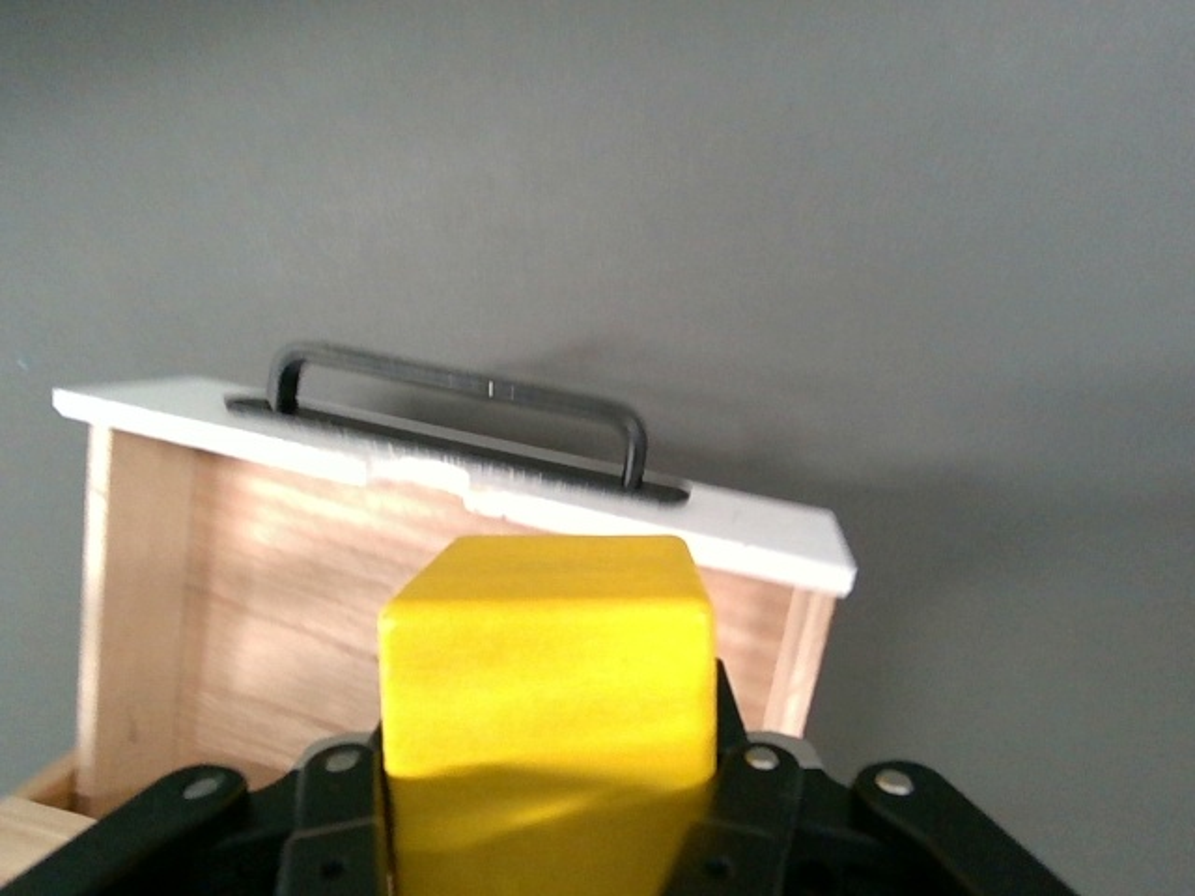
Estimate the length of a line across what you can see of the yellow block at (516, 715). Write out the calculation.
Actual size ≈ 4.8 cm
Edge pixels: (383, 715), (714, 715)
Apparent size = 714 - 383 = 331 px
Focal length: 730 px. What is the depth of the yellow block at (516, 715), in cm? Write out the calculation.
Depth = focal length · actual size / apparent size = 730 · 4.8 / 331 = 10.6 cm
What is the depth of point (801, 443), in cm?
40.6
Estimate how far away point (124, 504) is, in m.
0.322
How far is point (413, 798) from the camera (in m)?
0.103
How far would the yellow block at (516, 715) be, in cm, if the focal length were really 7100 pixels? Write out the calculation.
Depth = focal length · actual size / apparent size = 7100 · 4.8 / 331 = 103.0 cm
